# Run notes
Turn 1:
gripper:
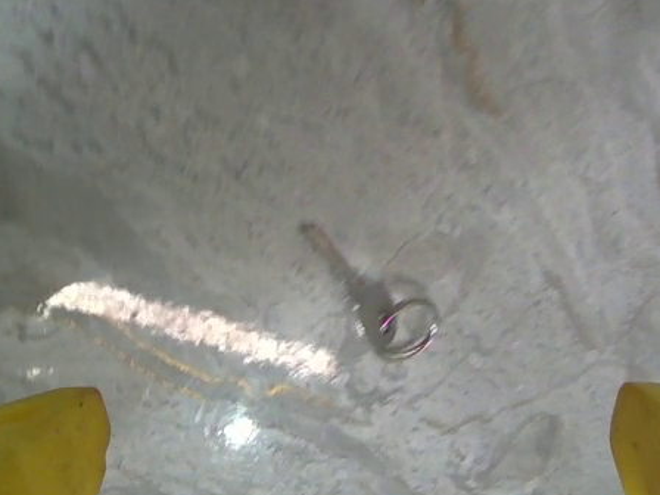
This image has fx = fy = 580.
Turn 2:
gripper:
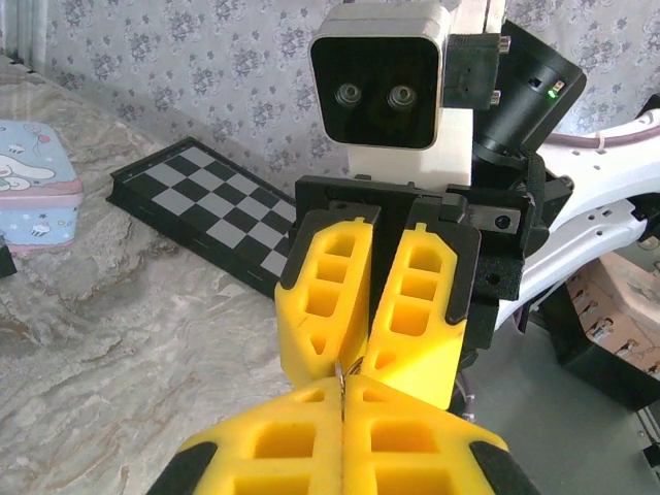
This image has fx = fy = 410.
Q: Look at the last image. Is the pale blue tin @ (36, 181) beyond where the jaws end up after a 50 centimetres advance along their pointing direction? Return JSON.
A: {"estimate": false}
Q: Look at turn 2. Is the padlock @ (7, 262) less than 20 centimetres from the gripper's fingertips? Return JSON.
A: {"estimate": false}
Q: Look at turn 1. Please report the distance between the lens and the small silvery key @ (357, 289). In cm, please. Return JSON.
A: {"estimate_cm": 15.6}
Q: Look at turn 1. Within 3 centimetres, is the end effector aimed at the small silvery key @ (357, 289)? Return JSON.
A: {"estimate": true}
